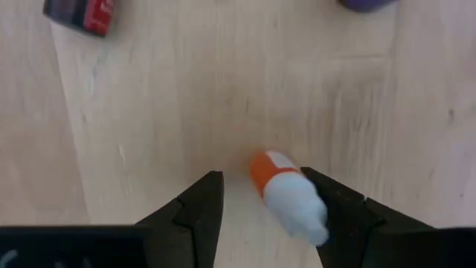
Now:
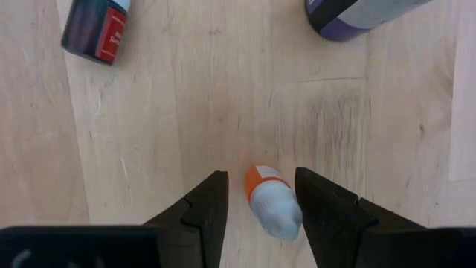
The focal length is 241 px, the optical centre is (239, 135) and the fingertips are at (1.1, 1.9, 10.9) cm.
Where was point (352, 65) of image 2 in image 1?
[378, 40]
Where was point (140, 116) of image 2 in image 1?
[138, 97]
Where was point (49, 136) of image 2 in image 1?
[39, 118]
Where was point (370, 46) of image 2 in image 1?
[399, 17]
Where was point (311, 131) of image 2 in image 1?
[327, 115]
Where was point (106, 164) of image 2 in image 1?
[103, 150]
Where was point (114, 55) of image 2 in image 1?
[106, 26]
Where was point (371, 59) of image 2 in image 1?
[400, 33]
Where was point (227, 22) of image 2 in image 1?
out of view
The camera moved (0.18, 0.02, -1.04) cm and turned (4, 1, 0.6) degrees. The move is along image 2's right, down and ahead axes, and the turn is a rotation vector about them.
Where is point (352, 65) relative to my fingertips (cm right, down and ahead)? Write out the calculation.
Same point in image 1: (378, 40)
Lens distortion: small
Without the rotation = (378, 40) rotated by (-4, -1, -0.6) degrees = (368, 58)
Disparity in x = 368 - 352 = 16 px
Pixels from centre = 368 - 239 = 129 px
Depth = (focal length * move right - pixels from centre * move ahead) / disparity = (241 * 0.18 - 129 * (-1.04)) / 16 = (43.38 - (-134.16)) / 16 = 177.54 / 16 = 11.1 cm
Right of the camera = (x - centre x) * depth / focal length = (352 - 239) * 11.1 / 241 = 5.2 cm
Down from the camera = (y - centre y) * depth / focal length = (65 - 135) * 11.1 / 241 = -3.2 cm
From the fingertips = (right, down, depth) - fingertips = (5.2, -3.2, 11.1) - (1.1, 1.9, 10.9) = (4.1, -5.1, 0.2) cm
Would closing now pinch that exact spot? no
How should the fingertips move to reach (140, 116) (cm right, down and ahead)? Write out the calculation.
Same point in image 1: (138, 97)
Lens distortion: small
Without the rotation = (138, 97) rotated by (-4, -1, -0.6) degrees = (134, 115)
Disparity in x = 134 - 140 = -6 px, too small to triangulate
Depth ≈ 10.4 cm
Right of the camera = (x - centre x) * depth / focal length = (140 - 239) * 10.4 / 241 = -4.3 cm
Down from the camera = (y - centre y) * depth / focal length = (116 - 135) * 10.4 / 241 = -0.8 cm
From the fingertips = (right, down, depth) - fingertips = (-4.3, -0.8, 10.4) - (1.1, 1.9, 10.9) = (-5.4, -2.7, -0.5) cm
Would closing now pinch that exact spot? no
